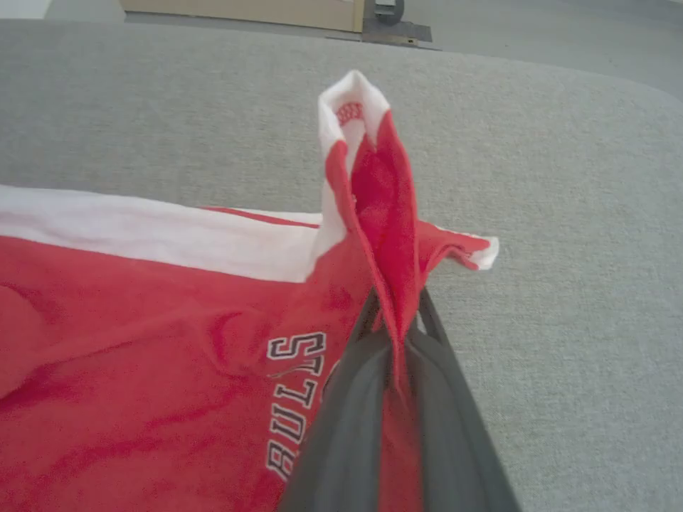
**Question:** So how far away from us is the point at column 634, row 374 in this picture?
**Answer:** 18.7cm.

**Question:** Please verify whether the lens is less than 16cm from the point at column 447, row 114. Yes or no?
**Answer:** No.

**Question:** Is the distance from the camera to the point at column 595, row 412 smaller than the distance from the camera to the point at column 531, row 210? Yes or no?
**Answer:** Yes.

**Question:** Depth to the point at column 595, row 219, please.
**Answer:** 22.2cm.

